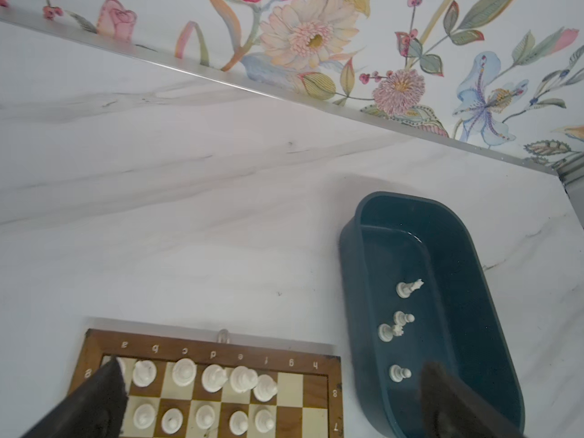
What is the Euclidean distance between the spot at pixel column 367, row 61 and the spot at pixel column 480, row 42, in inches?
It comes to 6.6 in.
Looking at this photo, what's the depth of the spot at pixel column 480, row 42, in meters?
Approximately 0.469 m.
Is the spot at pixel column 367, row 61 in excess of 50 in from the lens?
nope
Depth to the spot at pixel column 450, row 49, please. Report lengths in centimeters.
Its depth is about 47.6 cm.
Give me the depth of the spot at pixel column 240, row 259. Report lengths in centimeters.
Around 34.1 cm.
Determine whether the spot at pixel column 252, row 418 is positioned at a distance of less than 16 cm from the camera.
nope
